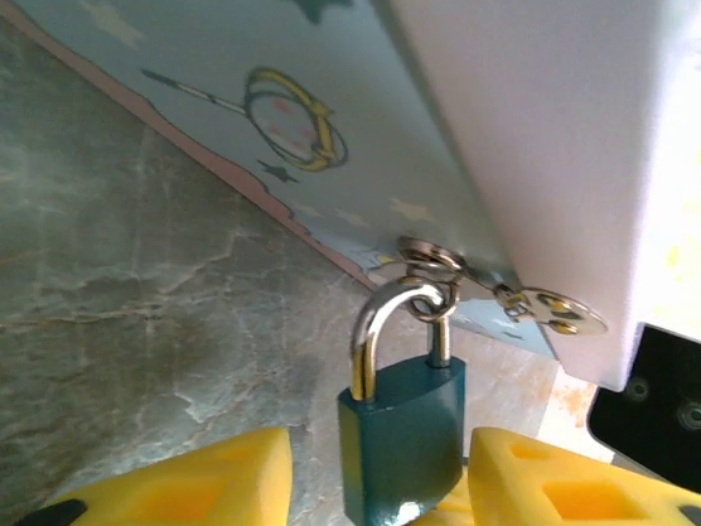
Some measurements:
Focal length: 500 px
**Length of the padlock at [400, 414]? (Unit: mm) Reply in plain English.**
Best guess, 44 millimetres.

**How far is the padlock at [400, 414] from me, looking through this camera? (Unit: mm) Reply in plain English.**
Looks like 83 millimetres.

